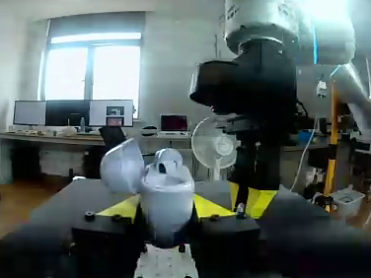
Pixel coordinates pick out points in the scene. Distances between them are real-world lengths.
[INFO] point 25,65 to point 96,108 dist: 149 cm
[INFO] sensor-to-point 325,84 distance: 82 cm
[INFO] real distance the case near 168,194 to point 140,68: 280 cm
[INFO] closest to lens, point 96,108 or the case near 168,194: the case near 168,194
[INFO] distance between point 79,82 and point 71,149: 98 cm
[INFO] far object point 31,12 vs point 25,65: point 25,65
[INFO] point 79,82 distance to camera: 263 cm
